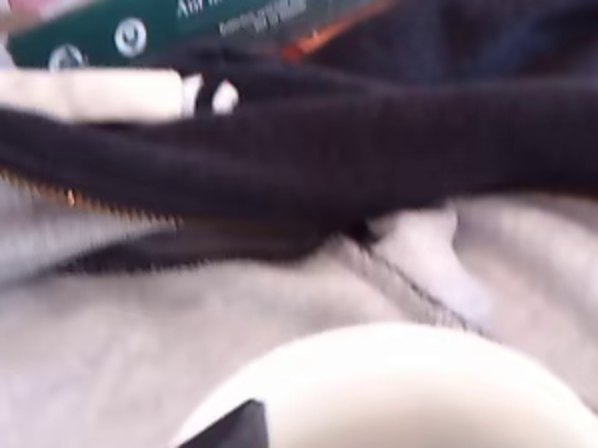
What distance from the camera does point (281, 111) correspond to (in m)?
0.29

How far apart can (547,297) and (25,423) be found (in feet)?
0.52

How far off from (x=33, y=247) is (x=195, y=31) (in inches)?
4.96

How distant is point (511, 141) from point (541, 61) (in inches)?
4.02

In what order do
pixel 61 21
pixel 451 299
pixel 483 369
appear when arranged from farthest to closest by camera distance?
1. pixel 61 21
2. pixel 451 299
3. pixel 483 369

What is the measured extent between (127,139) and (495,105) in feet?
0.39

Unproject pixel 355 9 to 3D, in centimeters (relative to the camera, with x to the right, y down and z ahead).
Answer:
(2.6, -10.2, 42.6)

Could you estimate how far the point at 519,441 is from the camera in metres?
0.18

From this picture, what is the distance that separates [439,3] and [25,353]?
211mm

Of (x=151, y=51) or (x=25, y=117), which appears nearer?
(x=25, y=117)

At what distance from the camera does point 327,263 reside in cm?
30.1

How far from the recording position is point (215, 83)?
12.14 inches

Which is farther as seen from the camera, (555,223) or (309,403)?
(555,223)

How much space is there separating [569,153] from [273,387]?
0.524 feet

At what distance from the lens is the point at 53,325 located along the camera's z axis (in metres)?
0.29

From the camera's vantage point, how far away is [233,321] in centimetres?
28.7

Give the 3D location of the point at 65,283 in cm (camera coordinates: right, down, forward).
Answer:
(-7.5, 1.9, 30.5)

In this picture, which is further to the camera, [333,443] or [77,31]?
[77,31]

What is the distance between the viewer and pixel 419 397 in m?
0.19

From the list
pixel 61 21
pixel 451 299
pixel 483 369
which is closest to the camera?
pixel 483 369

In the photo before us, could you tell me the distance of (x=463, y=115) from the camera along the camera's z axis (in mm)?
293

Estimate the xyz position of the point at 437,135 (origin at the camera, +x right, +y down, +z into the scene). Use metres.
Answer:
(0.045, -0.029, 0.294)

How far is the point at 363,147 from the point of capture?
0.956 feet
